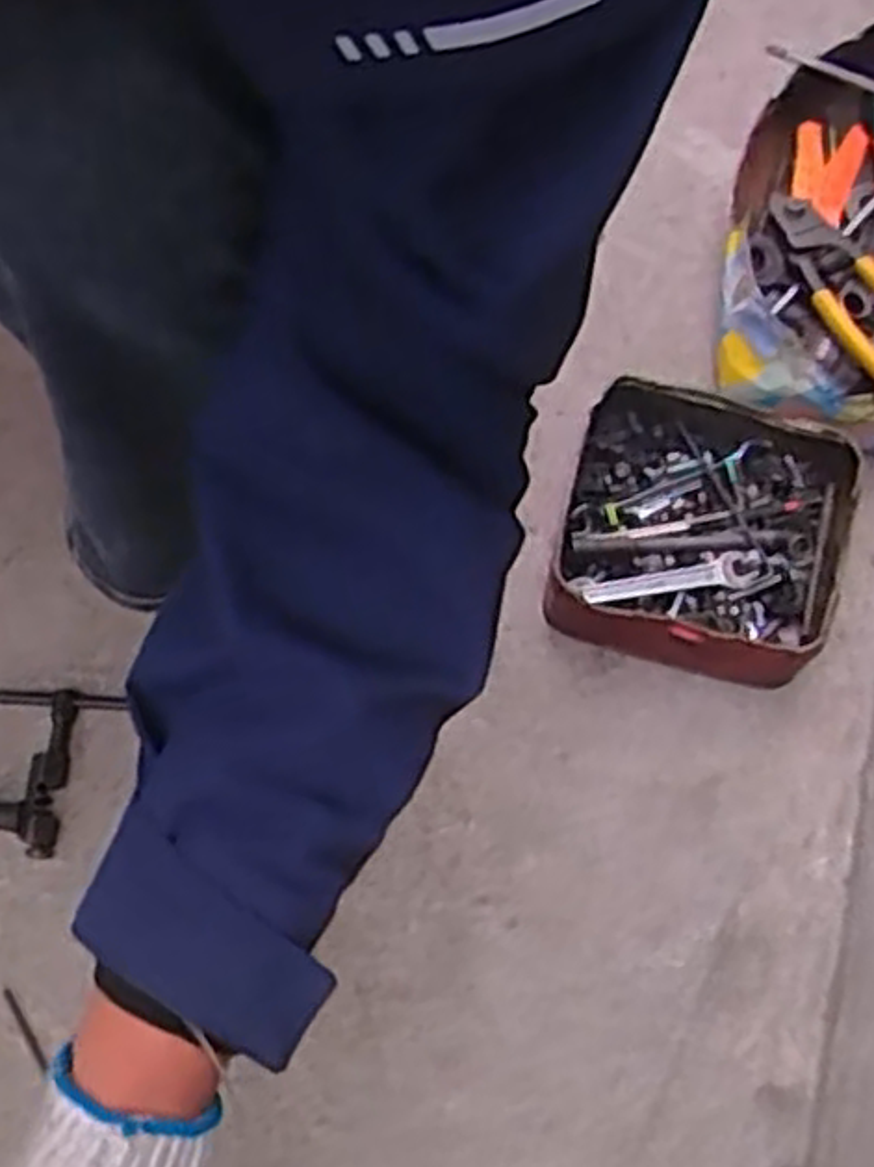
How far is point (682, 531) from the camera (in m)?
0.711
